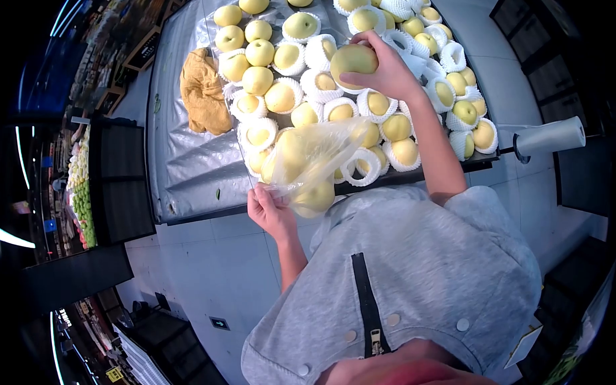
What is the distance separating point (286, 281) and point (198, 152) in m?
0.58

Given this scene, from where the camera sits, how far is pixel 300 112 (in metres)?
0.52

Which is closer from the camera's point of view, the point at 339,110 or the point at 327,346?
the point at 327,346

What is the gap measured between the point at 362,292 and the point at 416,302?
0.07 metres

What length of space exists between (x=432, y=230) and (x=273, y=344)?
263 mm

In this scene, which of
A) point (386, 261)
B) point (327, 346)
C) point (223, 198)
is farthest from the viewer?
point (223, 198)

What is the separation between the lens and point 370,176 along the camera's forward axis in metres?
0.49

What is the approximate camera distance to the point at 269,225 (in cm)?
34.4

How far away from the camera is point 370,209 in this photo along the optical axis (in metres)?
0.41

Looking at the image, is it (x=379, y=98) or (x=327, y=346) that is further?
(x=379, y=98)

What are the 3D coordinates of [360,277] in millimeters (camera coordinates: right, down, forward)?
(67, 107, 238)

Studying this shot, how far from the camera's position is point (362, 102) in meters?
0.48

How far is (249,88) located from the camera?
474 millimetres

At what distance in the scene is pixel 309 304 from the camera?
24.1 cm

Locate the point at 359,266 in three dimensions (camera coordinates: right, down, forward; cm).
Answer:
(6.9, 10.0, 26.0)

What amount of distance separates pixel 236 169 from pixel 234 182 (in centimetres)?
5.7

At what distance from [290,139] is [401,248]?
32.8 centimetres

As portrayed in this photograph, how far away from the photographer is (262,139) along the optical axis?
0.55 meters

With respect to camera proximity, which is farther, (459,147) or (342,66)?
(459,147)

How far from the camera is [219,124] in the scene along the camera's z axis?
1.891 feet

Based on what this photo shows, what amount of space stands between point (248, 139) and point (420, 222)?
0.49 metres

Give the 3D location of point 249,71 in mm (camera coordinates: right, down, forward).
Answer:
(-151, -315, 450)

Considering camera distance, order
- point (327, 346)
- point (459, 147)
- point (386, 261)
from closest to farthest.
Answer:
point (327, 346)
point (386, 261)
point (459, 147)
